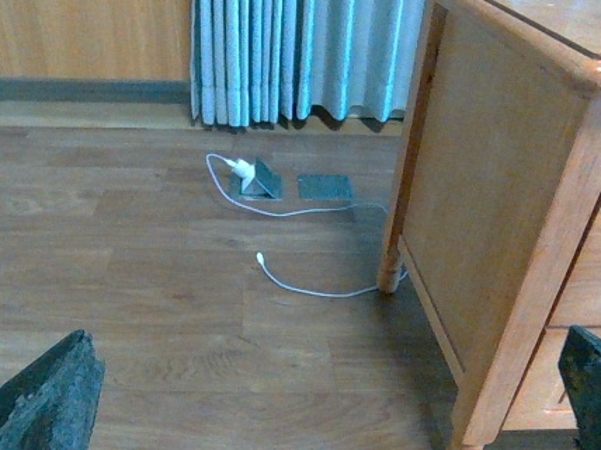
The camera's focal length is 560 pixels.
The surface at (87, 377) or the surface at (177, 53): which one is nearer the camera? Format: JSON Answer: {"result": "surface at (87, 377)"}
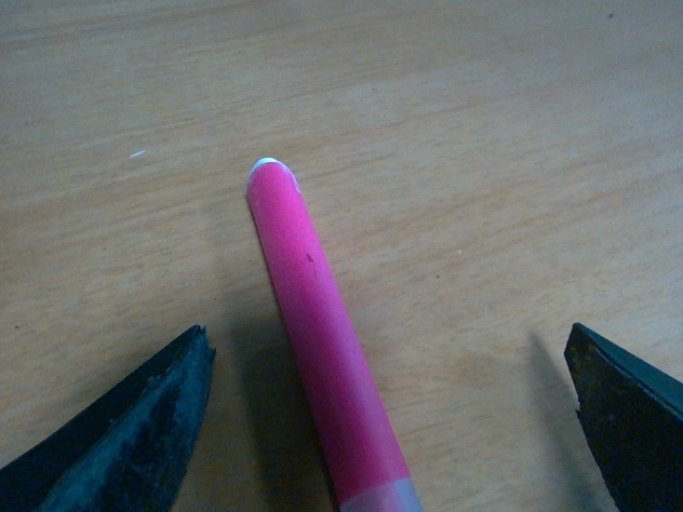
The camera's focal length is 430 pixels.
The surface at (429, 36) or the pink marker near (322, 341): which one is nearer the camera? Format: JSON Answer: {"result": "pink marker near (322, 341)"}
